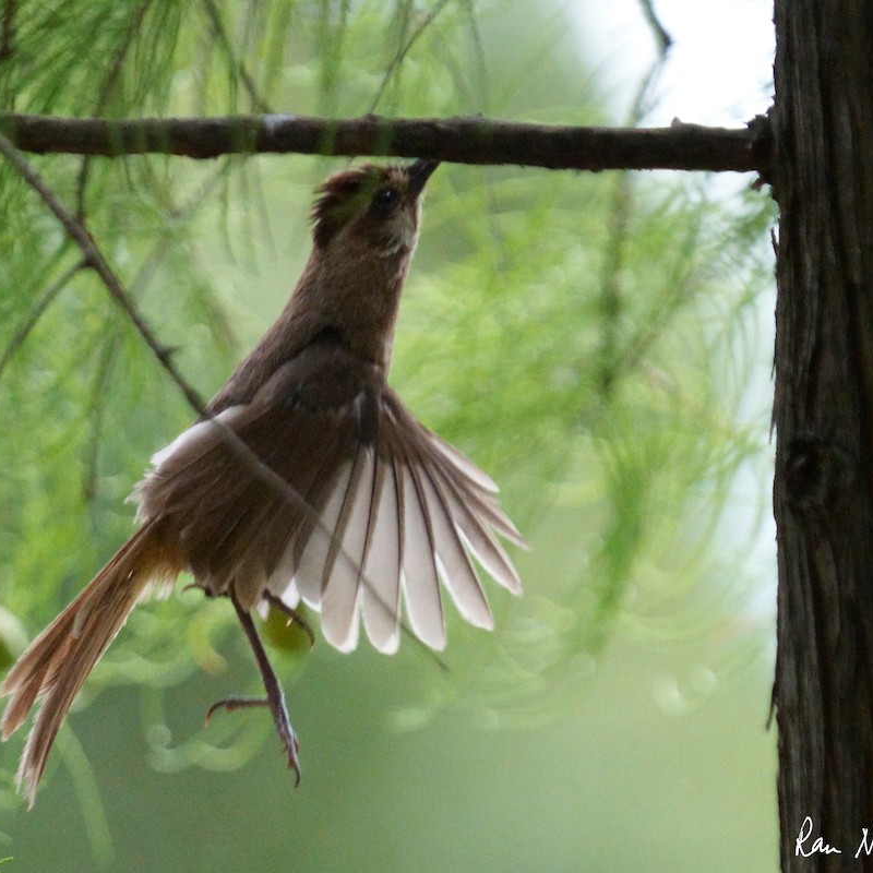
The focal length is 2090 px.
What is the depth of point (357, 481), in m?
0.650
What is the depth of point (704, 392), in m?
0.726
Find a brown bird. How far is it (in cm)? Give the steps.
Position in the image: (299, 480)
Opposite edges: (33, 794), (435, 166)
Span in the image = √((435 - 33)² + (794 - 166)²) = 746 px
Actual span ≈ 23.0 cm
Distance from the camera = focal length · actual span / span in the image = 2090 · 23.0 / 746 = 64.4 cm
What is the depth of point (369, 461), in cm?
65.0
